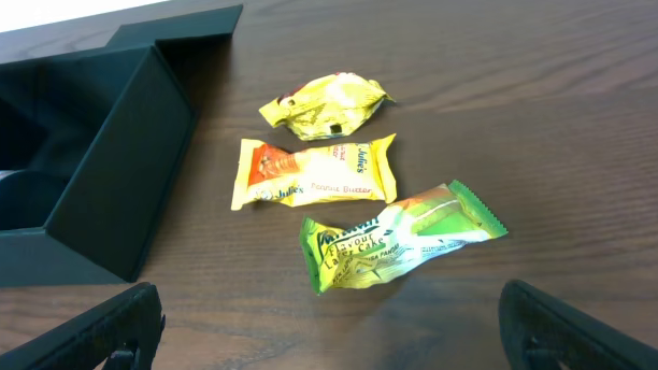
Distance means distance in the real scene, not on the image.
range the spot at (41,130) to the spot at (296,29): 30.3 centimeters
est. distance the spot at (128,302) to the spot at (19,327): 23.9 centimeters
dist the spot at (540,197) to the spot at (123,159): 28.8 centimeters
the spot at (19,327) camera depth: 23.8 centimeters
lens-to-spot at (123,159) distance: 24.2 centimeters
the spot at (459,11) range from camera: 38.6 centimeters
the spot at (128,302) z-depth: 8.2 centimeters
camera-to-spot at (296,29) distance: 42.0 centimeters
